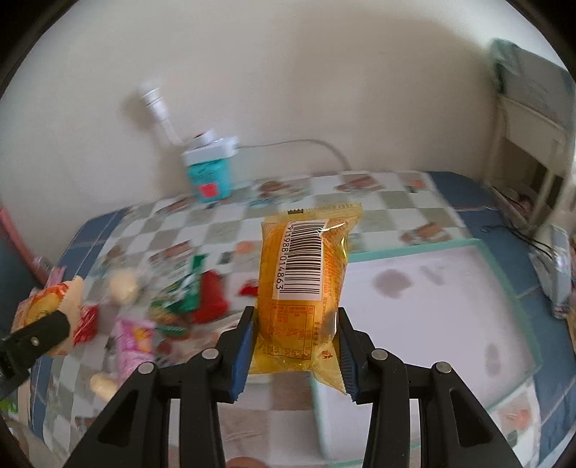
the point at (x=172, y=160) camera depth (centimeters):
45.0
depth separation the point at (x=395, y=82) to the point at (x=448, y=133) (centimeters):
6.6
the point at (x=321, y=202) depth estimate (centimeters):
41.0
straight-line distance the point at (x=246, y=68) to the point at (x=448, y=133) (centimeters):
50.2
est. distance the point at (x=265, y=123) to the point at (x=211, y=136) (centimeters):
11.6
